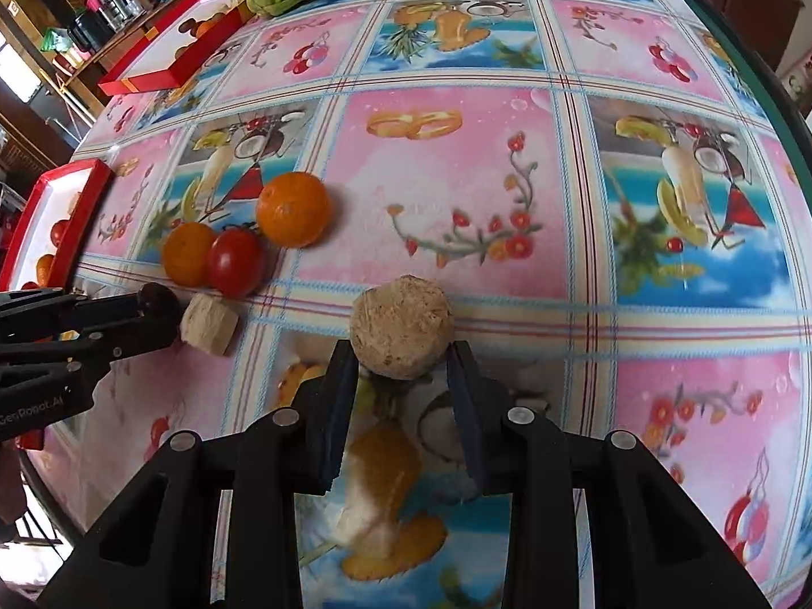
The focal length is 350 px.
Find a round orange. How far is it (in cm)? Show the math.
Position in the image: (293, 203)
Edge pixels: (293, 171), (293, 247)
Size in pixels = 247 − 171 = 76 px
Actual size ≈ 3.4 cm
Distance from the camera = focal length × actual size ÷ size in pixels = 350 × 3.4 ÷ 76 = 15.7 cm
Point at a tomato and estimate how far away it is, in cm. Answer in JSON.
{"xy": [236, 260], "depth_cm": 14.3}
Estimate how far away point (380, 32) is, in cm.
23.9
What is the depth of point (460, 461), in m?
0.113
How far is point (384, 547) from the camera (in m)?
0.102
